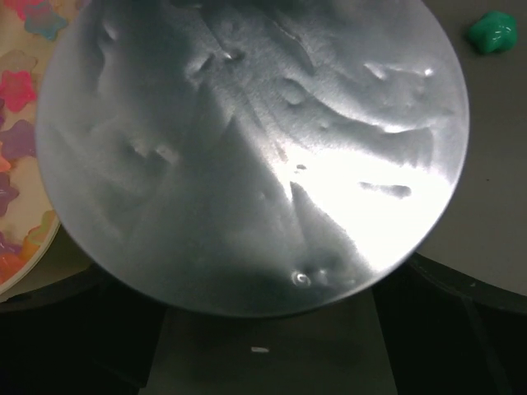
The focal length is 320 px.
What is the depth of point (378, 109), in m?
0.06
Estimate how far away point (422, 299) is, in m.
0.09
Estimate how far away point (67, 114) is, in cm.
6.3
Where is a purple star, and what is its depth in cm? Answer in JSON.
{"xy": [17, 140], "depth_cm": 15.9}
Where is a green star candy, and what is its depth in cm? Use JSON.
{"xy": [495, 33], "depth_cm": 17.0}
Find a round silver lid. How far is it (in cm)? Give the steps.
Position in the image: (249, 156)
Opposite edges: (39, 158), (464, 158)
Apparent size = 464 - 39 = 425 px
True size ≈ 8.4 cm
Distance from the camera = focal length · true size / apparent size = 320 · 8.4 / 425 = 6.3 cm
